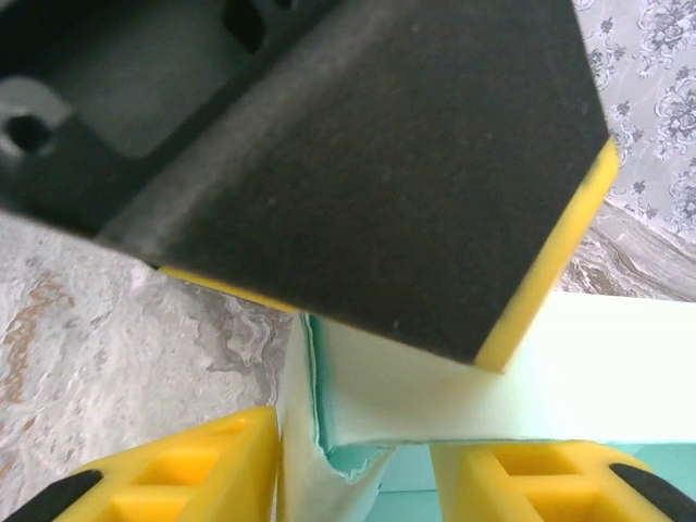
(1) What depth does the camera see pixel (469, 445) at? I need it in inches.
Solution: about 2.8 inches
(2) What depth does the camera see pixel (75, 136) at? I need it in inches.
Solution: about 1.3 inches
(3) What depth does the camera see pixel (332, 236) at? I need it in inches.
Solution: about 1.5 inches
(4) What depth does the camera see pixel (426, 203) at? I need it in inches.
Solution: about 1.6 inches
